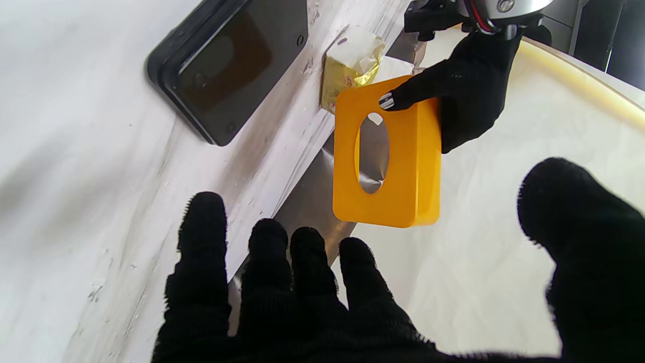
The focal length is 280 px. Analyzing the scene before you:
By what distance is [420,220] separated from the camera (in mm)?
306

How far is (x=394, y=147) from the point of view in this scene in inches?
12.16

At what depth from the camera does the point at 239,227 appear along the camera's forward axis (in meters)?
0.489

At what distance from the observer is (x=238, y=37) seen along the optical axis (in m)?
0.204

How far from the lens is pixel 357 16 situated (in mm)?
477

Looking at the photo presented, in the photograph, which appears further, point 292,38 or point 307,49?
point 307,49

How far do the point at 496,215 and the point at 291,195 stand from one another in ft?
1.761

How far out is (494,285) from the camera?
64.4cm

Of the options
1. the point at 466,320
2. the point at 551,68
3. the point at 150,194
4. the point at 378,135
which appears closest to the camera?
the point at 150,194

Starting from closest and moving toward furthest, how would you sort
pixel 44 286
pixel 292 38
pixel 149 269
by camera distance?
pixel 44 286 < pixel 292 38 < pixel 149 269

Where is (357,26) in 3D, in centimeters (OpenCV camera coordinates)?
(5.9, -25.6, 45.1)

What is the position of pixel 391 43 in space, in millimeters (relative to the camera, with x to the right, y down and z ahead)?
(230, -455, 897)

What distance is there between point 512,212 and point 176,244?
78.5 cm

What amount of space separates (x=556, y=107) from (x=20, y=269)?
1.215 meters

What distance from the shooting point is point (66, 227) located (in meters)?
0.180

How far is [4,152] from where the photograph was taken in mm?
129

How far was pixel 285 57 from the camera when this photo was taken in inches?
11.07

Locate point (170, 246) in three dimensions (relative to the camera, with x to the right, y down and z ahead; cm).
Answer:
(-17.1, 7.3, 31.2)

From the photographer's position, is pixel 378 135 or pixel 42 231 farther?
pixel 378 135

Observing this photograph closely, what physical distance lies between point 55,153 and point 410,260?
65.6 centimetres

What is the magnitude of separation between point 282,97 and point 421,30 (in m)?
0.189

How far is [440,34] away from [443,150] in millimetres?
810

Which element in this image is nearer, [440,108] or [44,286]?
[44,286]
